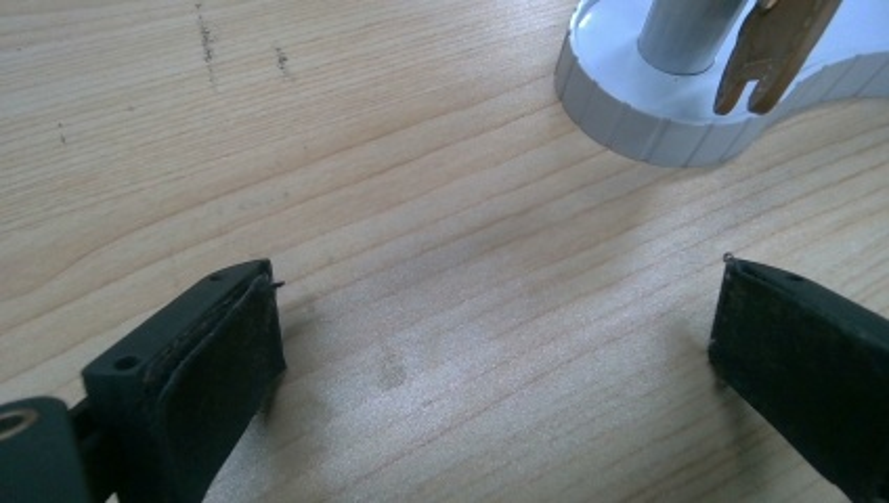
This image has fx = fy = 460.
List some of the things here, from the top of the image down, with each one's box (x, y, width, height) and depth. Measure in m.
1. gray plastic stand: [556, 0, 333, 166]; 0.109 m
2. brown plastic clip: [715, 0, 126, 115]; 0.078 m

